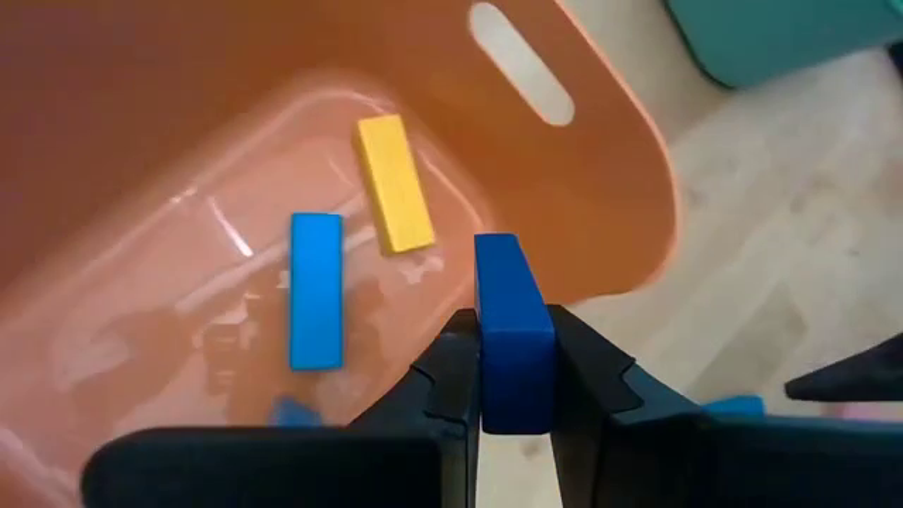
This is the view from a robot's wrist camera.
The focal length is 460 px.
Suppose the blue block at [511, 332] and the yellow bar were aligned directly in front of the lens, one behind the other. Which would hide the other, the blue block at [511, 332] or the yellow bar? The blue block.
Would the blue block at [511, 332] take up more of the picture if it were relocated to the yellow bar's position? No.
